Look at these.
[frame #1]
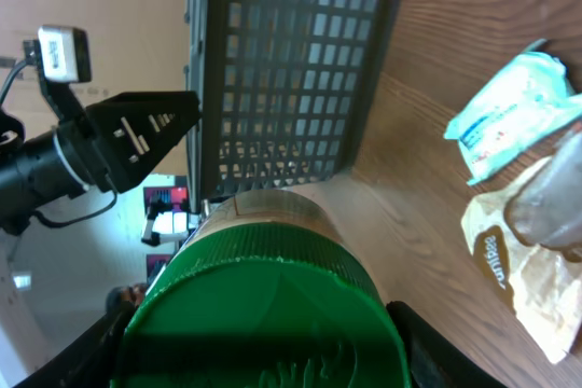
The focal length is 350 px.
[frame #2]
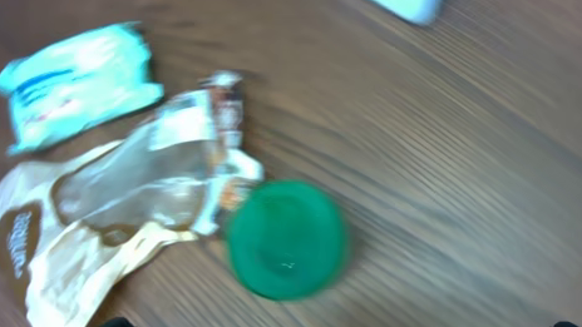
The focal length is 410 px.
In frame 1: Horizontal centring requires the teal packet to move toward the left.
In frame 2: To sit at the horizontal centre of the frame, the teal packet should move right.
